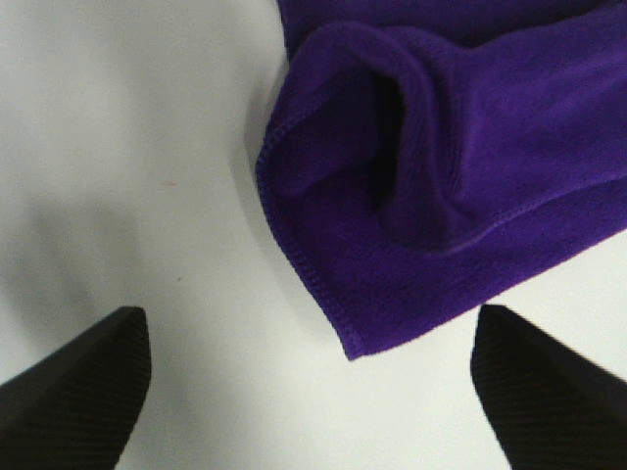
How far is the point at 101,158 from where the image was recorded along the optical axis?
0.516 ft

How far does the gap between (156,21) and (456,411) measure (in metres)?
0.189

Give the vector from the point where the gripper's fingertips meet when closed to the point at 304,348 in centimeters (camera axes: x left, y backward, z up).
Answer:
(0.3, -6.2, -1.9)

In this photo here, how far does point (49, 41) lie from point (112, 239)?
0.210 ft

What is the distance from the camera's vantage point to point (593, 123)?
0.180 meters

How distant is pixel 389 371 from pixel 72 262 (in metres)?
0.124

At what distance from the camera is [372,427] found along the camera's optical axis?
0.196m

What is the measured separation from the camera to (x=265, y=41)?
167 millimetres

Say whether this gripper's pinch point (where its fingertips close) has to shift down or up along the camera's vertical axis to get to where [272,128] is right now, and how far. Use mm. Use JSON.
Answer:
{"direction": "up", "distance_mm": 60}

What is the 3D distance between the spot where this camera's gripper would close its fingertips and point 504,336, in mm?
45

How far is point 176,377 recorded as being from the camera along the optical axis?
17.2cm

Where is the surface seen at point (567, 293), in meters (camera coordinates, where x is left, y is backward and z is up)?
(-0.109, -0.209, -0.034)

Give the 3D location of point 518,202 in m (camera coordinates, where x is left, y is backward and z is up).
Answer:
(-0.074, -0.174, 0.004)

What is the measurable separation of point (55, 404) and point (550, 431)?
0.085m

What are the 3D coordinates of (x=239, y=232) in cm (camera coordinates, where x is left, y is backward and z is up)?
(2.6, -17.1, -0.7)

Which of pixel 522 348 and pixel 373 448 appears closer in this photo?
pixel 522 348

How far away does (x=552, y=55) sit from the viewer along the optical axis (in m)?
0.163

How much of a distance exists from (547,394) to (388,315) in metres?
0.081

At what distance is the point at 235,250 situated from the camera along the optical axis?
17.1 centimetres

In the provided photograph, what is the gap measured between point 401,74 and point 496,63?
31 millimetres

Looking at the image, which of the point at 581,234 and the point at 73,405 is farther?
the point at 581,234

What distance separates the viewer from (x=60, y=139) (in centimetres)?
15.4

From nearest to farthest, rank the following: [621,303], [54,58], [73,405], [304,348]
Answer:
[73,405] < [54,58] < [304,348] < [621,303]

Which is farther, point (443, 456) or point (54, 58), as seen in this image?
point (443, 456)

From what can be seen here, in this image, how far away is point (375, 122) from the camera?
16.9 cm

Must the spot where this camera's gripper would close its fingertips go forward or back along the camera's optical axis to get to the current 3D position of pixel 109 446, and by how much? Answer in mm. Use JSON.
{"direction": "back", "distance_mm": 22}

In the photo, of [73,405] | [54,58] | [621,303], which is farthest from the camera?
[621,303]
